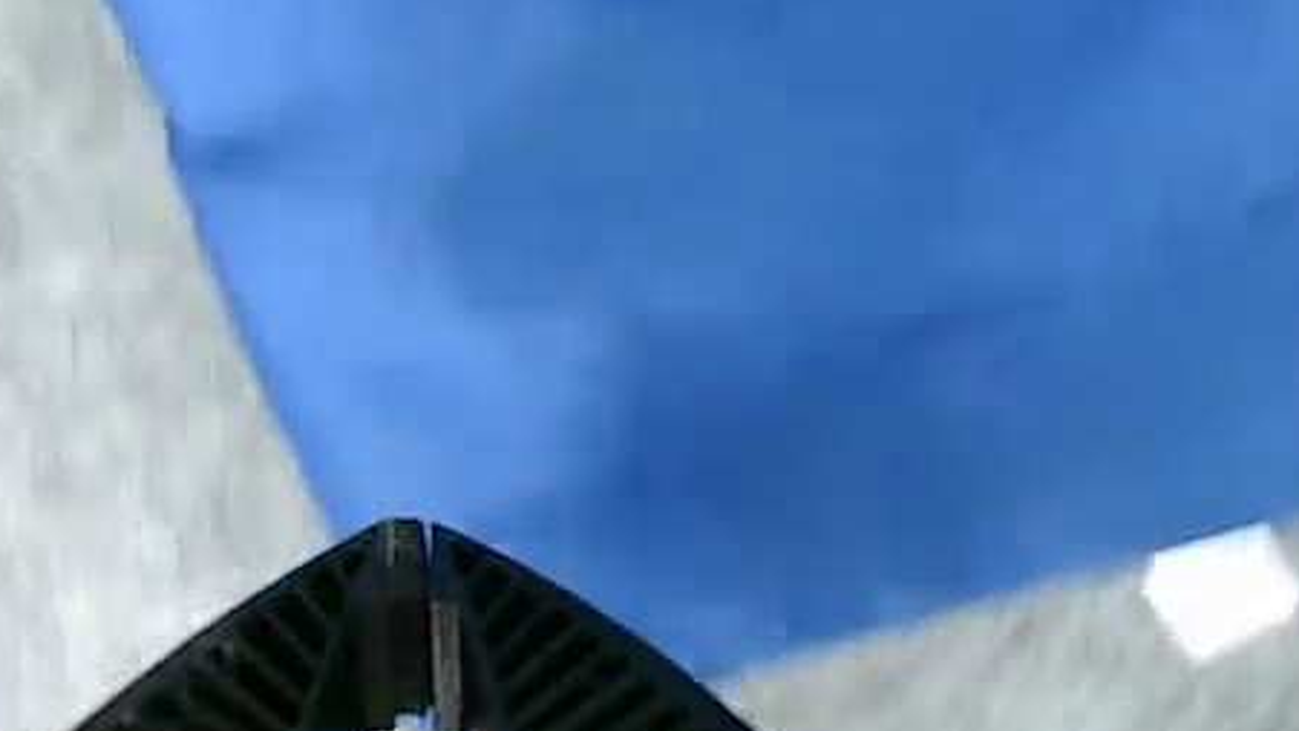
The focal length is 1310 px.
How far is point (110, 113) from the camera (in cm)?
16.1
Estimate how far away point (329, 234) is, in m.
0.17
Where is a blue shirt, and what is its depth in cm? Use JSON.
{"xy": [799, 102], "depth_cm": 16.0}
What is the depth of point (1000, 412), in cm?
17.7
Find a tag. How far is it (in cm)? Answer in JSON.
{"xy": [1222, 591], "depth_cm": 18.9}
